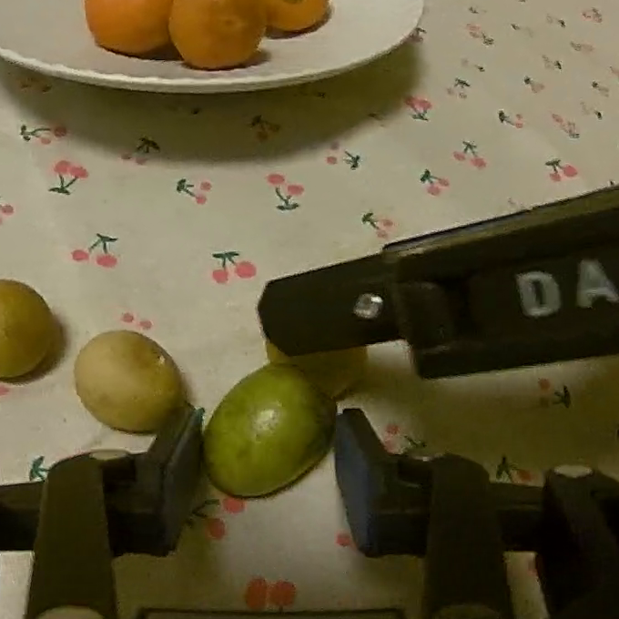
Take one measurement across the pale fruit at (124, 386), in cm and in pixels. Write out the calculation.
Actual size ≈ 2.5 cm
Edges: (94, 417), (163, 348)
Size in pixels = sqrt((163 - 94)^2 + (417 - 348)^2) = 98 px
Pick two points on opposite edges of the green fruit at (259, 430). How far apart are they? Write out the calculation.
Actual size ≈ 2.6 cm
Edges: (224, 396), (304, 474)
Size in pixels = sqrt((304 - 224)^2 + (474 - 396)^2) = 112 px
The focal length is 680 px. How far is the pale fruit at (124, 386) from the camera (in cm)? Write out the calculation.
Depth = focal length * actual size / size in pixels = 680 * 2.5 / 98 = 17.3 cm
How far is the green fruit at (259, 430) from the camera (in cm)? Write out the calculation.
Depth = focal length * actual size / size in pixels = 680 * 2.6 / 112 = 15.8 cm
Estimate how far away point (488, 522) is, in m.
0.082
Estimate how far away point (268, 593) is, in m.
0.147
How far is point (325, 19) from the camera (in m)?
0.289
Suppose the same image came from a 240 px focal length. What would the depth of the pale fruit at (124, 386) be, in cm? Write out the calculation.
Depth = focal length * actual size / size in pixels = 240 * 2.5 / 98 = 6.1 cm
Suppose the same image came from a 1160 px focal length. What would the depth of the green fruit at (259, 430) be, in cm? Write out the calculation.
Depth = focal length * actual size / size in pixels = 1160 * 2.6 / 112 = 26.9 cm
